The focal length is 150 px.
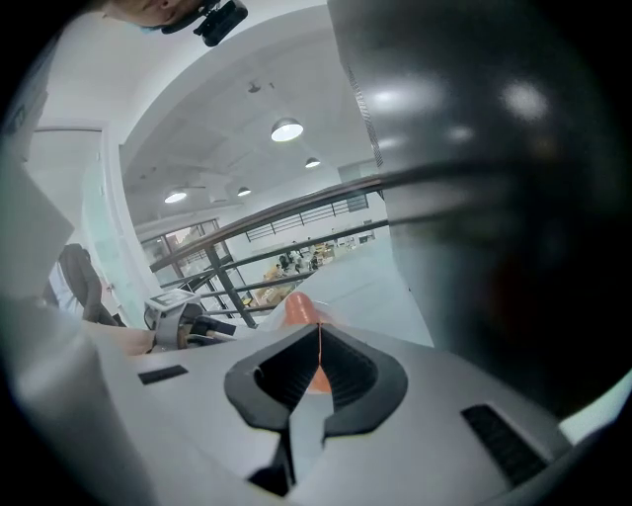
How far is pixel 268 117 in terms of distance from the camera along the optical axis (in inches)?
90.76

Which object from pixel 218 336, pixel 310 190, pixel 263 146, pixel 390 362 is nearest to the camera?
pixel 390 362

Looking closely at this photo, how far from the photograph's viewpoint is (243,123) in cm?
221.1

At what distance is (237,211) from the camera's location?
17.061 feet

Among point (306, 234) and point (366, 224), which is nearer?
point (366, 224)

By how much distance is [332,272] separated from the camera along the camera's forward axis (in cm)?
40.8

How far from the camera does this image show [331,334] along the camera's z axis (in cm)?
8.8

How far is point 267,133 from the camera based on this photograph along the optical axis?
2.79 meters

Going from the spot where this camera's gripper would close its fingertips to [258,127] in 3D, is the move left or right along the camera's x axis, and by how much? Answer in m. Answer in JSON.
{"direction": "left", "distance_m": 1.303}

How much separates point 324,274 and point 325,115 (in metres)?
3.82

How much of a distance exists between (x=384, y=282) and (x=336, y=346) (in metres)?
0.24

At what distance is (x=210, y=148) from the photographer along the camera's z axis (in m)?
2.48

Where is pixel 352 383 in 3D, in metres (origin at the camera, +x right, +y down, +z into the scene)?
(0.018, 0.077, 0.068)

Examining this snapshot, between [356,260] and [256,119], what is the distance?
344.7 cm

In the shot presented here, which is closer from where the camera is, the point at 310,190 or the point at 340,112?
the point at 340,112

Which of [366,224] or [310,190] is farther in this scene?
[310,190]

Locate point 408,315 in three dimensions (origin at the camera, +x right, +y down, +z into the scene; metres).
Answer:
(0.133, 0.099, 0.195)

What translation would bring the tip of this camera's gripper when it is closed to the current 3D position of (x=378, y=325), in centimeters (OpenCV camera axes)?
(9.3, 5.9, 9.2)

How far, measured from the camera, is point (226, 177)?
3.73 metres

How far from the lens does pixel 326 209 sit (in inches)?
218.50

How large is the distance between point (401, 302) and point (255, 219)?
717 mm

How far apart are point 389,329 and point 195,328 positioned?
24.8 cm

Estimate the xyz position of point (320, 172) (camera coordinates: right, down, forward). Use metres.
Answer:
(0.014, -2.723, 4.897)

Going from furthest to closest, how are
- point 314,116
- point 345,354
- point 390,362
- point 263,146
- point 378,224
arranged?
point 263,146
point 314,116
point 378,224
point 345,354
point 390,362

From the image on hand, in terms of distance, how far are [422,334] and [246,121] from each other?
3.67 metres

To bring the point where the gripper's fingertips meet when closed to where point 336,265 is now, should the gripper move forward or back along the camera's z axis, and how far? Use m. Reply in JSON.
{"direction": "forward", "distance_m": 0.335}

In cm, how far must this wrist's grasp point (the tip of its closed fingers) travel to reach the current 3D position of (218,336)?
11.5
